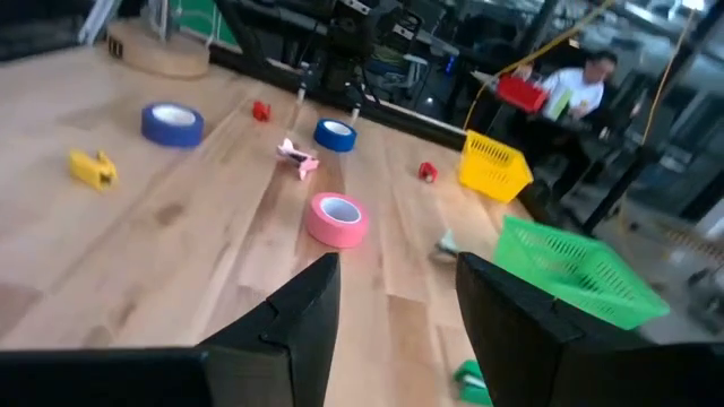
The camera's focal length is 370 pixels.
Distance of pixel (x=153, y=107) from camera < 0.2 metres? (yes/no)
Answer:
no
Estimate the true distance between pixel (x=411, y=63) and pixel (x=98, y=87). (in m)
Answer:
3.103 metres
What is the distance between pixel (x=598, y=224) and pixel (x=153, y=107), measured point to point, in m?
Answer:
3.758 metres
Which is closer to the camera if you compare pixel (x=355, y=207) and pixel (x=98, y=87)?
Answer:
pixel (x=355, y=207)
Taking 2 metres as the threshold, is pixel (x=511, y=126) beyond it from the camera? (yes/no)
Answer:
yes
Depth to pixel (x=92, y=386), please. (in m)
Answer:
0.036 metres
What's the depth of pixel (x=411, y=63) in this frame, in m?
Answer:
3.252 metres
